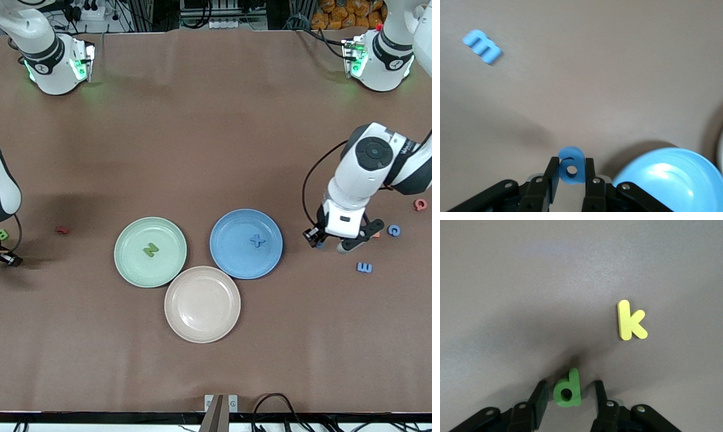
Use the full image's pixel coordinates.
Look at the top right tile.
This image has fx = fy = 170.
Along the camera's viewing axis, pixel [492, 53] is 0.20 metres out.
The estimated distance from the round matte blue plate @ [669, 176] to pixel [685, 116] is 0.09 metres.
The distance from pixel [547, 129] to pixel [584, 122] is 0.05 metres.
